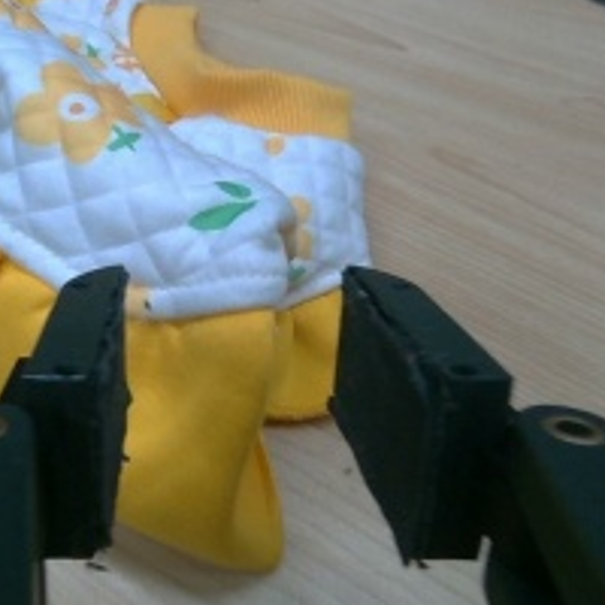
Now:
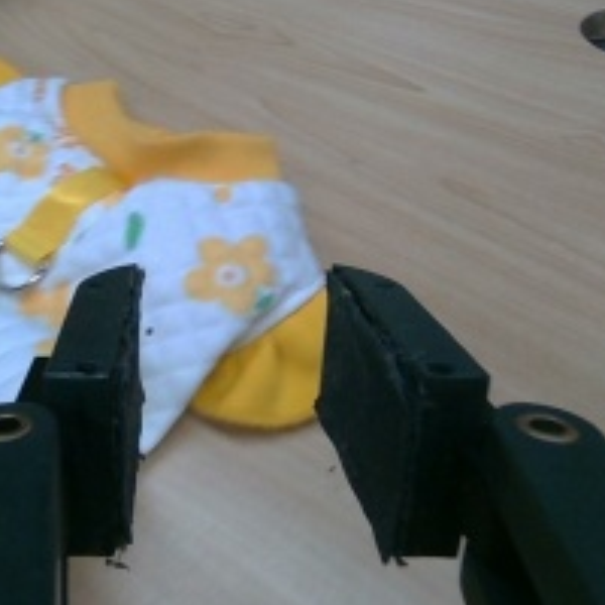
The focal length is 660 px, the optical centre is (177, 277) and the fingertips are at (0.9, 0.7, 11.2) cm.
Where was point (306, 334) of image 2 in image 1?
[326, 323]
